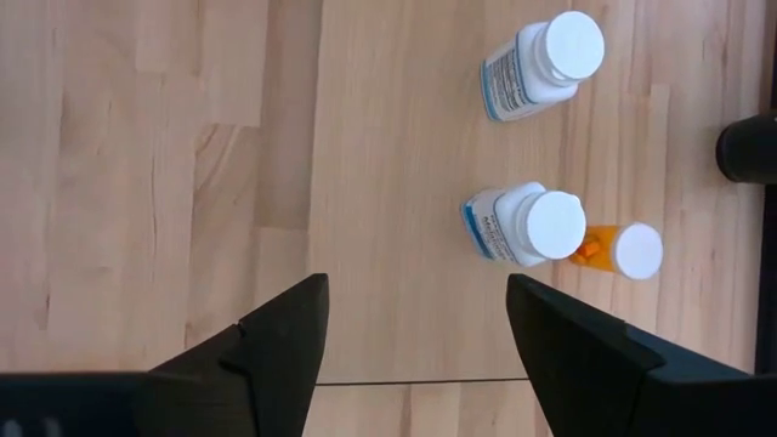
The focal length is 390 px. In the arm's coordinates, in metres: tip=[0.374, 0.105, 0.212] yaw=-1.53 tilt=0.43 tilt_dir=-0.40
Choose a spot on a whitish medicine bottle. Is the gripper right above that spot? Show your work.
Whitish medicine bottle: at (532, 72)
Where the gripper would land: (356, 253)
Gap right in the image ~ 0.102 m
Gap up in the image ~ 0.115 m
Image right, in the arm's axes = (cos(yaw), sin(yaw)) = (cos(-1.53), sin(-1.53)) = (0.041, -0.999)
Image up, in the arm's axes = (-sin(yaw), cos(yaw)) = (0.999, 0.041)
Move = gap right * image right + gap up * image up = 0.102 * (0.041, -0.999) + 0.115 * (0.999, 0.041) = (0.119, -0.097) m
New position = tip + move = (0.374, 0.105) + (0.119, -0.097) = (0.493, 0.008) m
Distance to move = sqrt(0.119**2 + (-0.097)**2) = 0.154 m
Lined up (within 0.02 m)? 0.154 >= 0.02, so no
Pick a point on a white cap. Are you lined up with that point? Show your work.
White cap: at (637, 249)
Where the gripper would land: (356, 253)
Gap right in the image ~ 0.224 m
Gap up in the image ~ 0.003 m
Image right, in the arm's axes = (cos(yaw), sin(yaw)) = (cos(-1.53), sin(-1.53)) = (0.041, -0.999)
Image up, in the arm's axes = (-sin(yaw), cos(yaw)) = (0.999, 0.041)
Move = gap right * image right + gap up * image up = 0.224 * (0.041, -0.999) + 0.003 * (0.999, 0.041) = (0.012, -0.224) m
New position = tip + move = (0.374, 0.105) + (0.012, -0.224) = (0.386, -0.119) m
Distance to move = sqrt(0.012**2 + (-0.224)**2) = 0.224 m
Lined up (within 0.02 m)? 0.224 >= 0.02, so no
